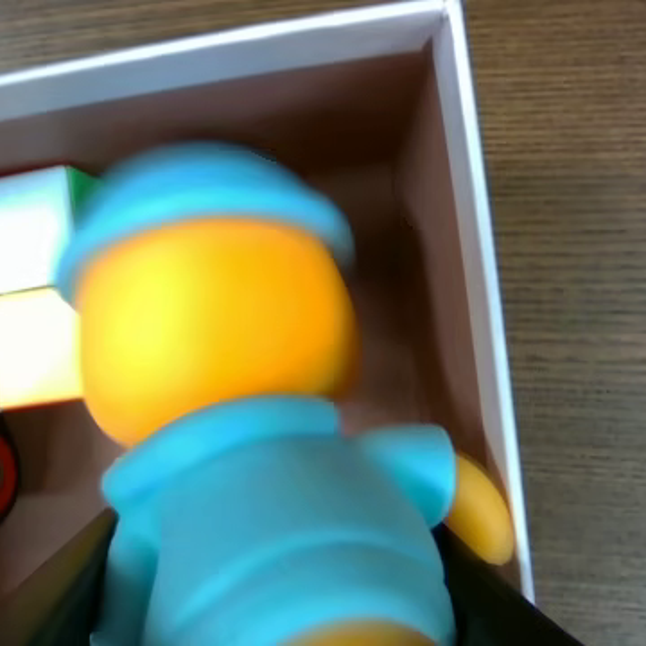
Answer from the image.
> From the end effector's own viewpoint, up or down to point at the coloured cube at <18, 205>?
up
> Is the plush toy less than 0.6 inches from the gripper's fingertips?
no
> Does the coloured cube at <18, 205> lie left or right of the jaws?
left
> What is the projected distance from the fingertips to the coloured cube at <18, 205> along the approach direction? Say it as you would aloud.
two inches
